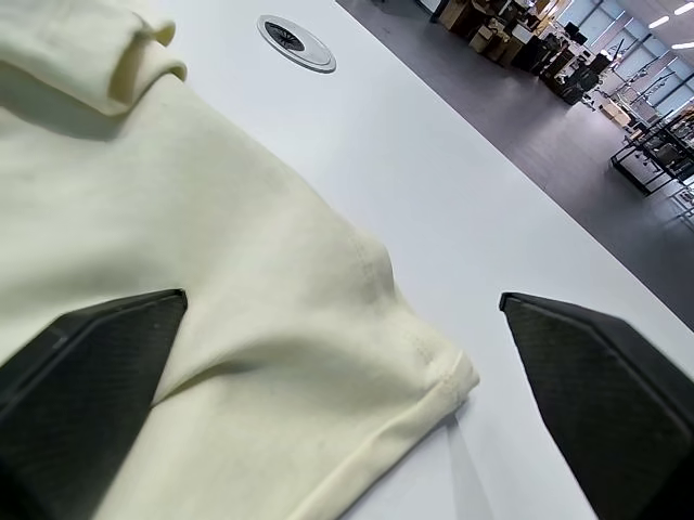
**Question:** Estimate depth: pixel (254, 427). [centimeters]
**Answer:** 8.6

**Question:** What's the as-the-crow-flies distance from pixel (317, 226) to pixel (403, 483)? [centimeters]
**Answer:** 8.4

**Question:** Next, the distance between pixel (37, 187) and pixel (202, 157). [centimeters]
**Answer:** 4.7

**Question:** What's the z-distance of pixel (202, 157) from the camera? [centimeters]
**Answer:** 11.2

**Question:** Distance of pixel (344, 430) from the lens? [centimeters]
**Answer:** 9.5

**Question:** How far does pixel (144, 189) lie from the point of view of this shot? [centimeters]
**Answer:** 10.4

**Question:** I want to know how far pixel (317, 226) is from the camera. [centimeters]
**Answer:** 11.3

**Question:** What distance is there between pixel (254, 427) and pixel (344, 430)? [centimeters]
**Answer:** 2.6

